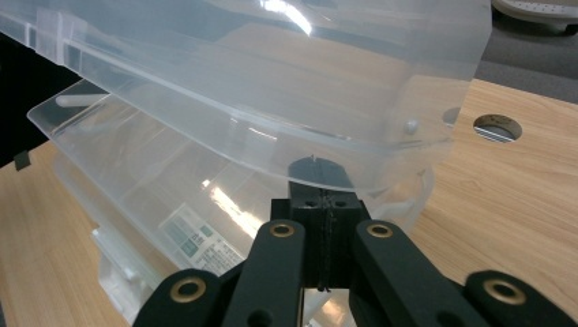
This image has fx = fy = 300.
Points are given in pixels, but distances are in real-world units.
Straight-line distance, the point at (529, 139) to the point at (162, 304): 16.1 in.
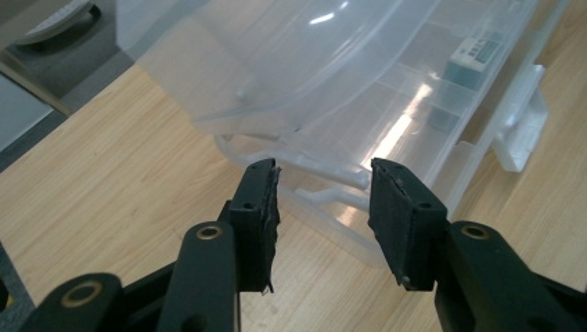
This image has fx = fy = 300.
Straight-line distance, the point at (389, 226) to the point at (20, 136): 62.3 in.
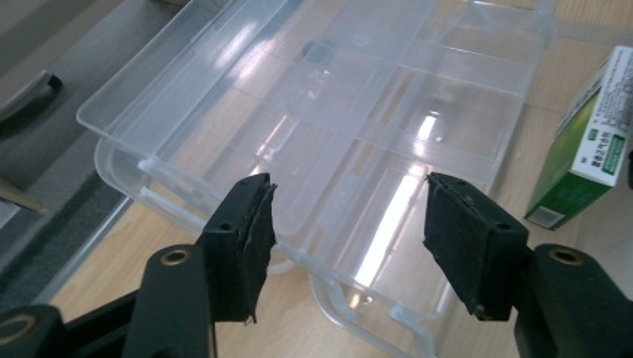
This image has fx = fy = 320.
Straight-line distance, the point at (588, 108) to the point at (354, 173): 8.5 in.
